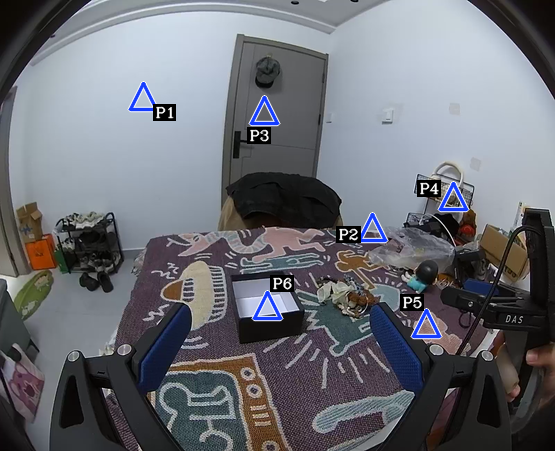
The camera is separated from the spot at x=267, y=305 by 399 millimeters.
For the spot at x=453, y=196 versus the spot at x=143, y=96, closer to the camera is the spot at x=453, y=196.
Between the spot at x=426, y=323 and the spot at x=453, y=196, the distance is 655 millimeters.
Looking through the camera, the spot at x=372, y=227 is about 1337 millimeters away.
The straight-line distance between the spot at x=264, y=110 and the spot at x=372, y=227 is 1285 millimeters.
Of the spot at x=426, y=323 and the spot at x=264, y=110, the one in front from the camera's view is the spot at x=426, y=323.
